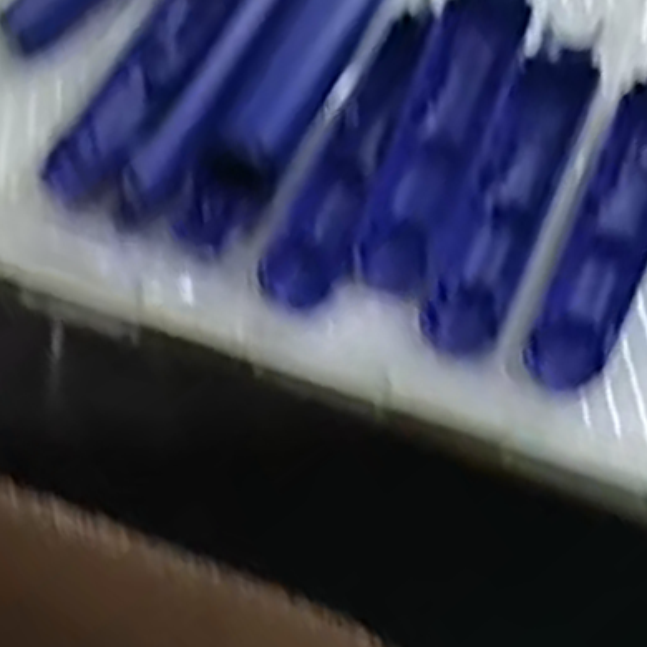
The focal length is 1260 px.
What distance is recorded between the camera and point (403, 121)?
0.527m

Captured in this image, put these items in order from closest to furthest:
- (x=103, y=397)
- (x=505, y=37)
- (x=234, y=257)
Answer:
(x=234, y=257)
(x=505, y=37)
(x=103, y=397)

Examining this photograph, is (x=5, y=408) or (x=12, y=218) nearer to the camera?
(x=12, y=218)

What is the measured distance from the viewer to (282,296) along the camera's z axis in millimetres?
490

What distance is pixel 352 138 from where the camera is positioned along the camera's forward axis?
52.1cm

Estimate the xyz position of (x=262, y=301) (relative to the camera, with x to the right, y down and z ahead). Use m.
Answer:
(-0.023, -0.009, 0.488)

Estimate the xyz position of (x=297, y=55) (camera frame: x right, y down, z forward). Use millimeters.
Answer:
(-11, -115, 536)

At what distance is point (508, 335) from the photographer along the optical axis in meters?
0.470

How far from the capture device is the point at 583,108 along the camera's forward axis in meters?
0.525

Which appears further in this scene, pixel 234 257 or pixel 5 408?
pixel 5 408

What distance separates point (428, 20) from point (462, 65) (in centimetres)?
2.6

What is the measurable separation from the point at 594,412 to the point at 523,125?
0.436ft

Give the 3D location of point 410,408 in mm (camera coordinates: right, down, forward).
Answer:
(32, 32, 466)

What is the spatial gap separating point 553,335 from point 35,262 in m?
0.207

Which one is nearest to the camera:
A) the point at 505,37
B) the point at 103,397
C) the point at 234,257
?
the point at 234,257

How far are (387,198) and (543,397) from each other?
106 millimetres

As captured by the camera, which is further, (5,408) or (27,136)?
(5,408)

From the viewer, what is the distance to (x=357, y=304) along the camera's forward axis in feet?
1.605

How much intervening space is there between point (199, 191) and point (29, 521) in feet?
0.518

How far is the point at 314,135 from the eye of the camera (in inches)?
20.39

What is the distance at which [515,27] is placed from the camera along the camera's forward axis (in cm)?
54.4

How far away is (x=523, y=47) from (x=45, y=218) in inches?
8.63

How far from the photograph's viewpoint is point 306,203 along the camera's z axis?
0.504 m
